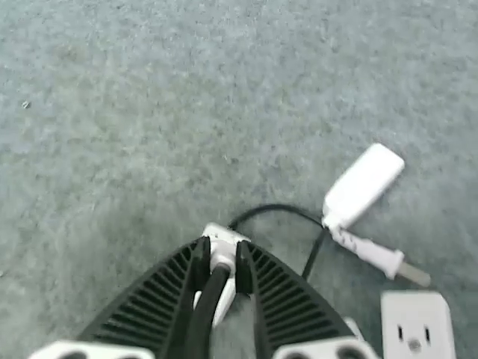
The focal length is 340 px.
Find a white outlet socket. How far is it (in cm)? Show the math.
Pixel: (418, 325)
Opposite edges: (382, 324), (451, 324)
Apparent span = 451 - 382 = 69 px
True span ≈ 3.3 cm
Distance from the camera = focal length * true span / apparent span = 340 * 3.3 / 69 = 16.3 cm
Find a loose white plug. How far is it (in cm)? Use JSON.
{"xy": [364, 186], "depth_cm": 19.3}
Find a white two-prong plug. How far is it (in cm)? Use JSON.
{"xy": [222, 249], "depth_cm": 12.6}
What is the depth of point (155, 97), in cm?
25.6
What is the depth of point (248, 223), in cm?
21.7
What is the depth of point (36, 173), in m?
0.25
